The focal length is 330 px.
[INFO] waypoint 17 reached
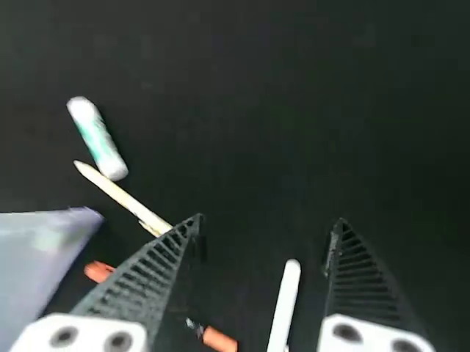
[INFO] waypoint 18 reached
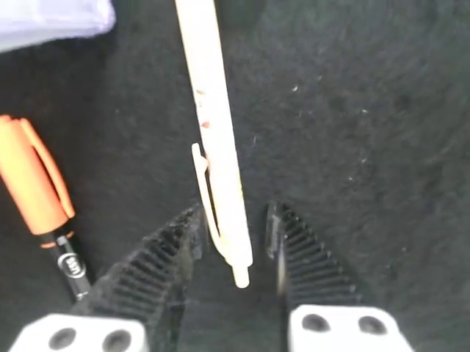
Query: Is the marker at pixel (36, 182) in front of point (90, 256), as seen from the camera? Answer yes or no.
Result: Yes
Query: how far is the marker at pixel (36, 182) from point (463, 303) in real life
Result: Approx. 0.198 m
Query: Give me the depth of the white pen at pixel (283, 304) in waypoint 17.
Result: Approx. 0.264 m
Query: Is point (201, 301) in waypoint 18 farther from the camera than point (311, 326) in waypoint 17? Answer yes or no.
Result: No
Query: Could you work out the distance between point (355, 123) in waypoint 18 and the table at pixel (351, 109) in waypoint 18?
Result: Approx. 0.006 m
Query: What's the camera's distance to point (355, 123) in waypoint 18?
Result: Approx. 0.133 m
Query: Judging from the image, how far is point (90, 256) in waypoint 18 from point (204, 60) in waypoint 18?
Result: Approx. 0.098 m
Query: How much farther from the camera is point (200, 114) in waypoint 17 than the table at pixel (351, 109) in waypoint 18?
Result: 0.186 m
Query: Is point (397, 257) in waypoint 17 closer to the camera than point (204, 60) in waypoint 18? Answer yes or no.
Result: No
